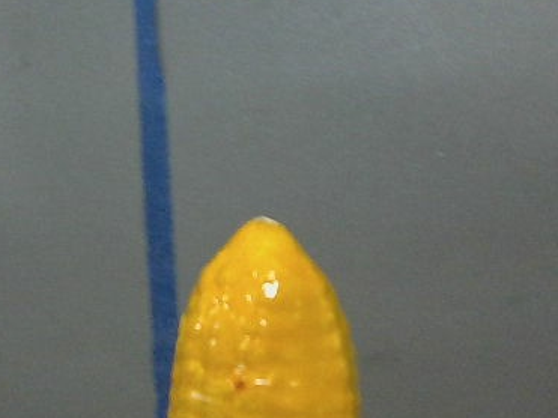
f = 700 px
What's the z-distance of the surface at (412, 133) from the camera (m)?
~0.241 metres

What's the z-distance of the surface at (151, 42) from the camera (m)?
~0.242 metres

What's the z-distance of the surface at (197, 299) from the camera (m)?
~0.134 metres

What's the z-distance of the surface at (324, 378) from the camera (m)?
~0.126 metres

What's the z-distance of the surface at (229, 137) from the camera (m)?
~0.241 metres

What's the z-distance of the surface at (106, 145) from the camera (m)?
~0.242 metres

